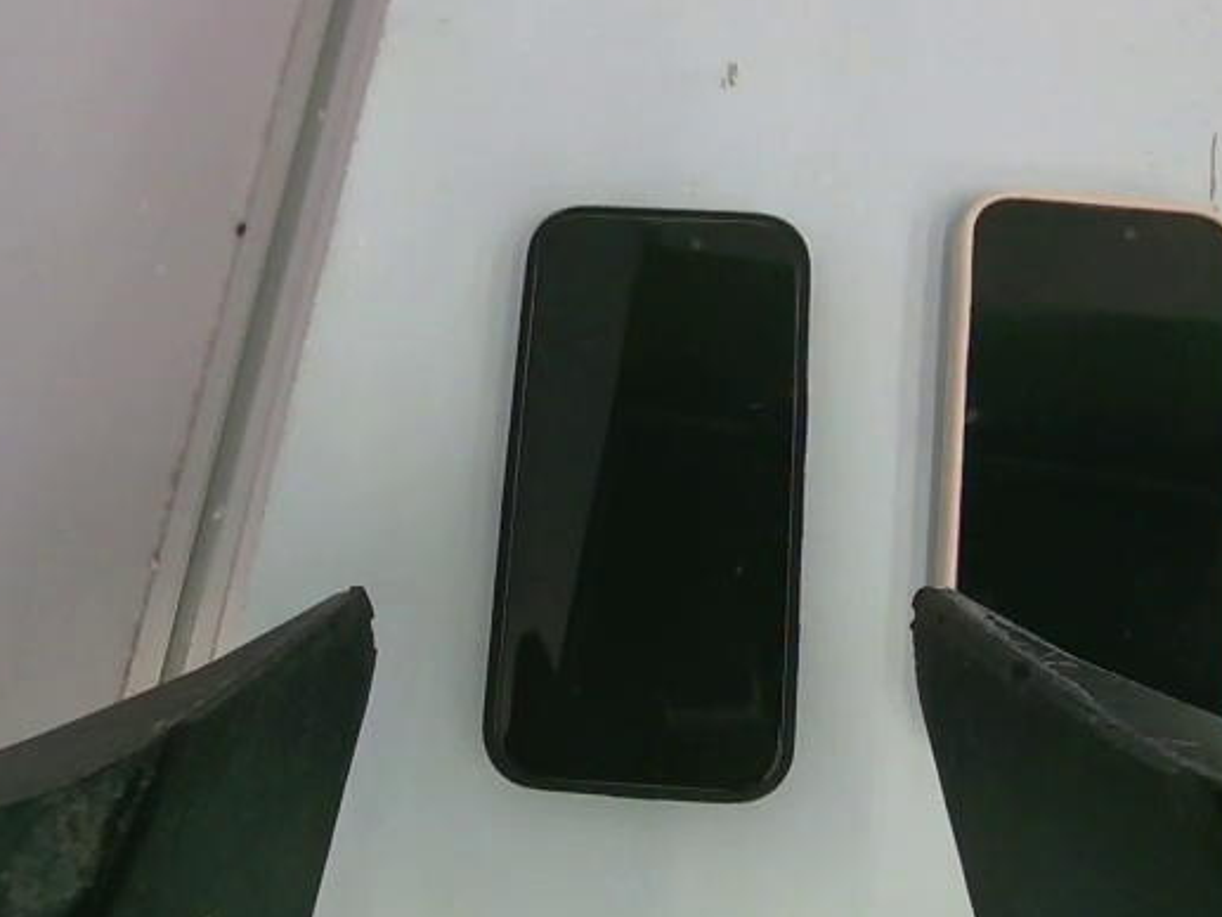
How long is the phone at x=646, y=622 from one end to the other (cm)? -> 15 centimeters
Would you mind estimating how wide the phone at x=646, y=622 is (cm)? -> 7 centimeters
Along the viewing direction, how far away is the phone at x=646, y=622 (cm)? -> 22 centimeters
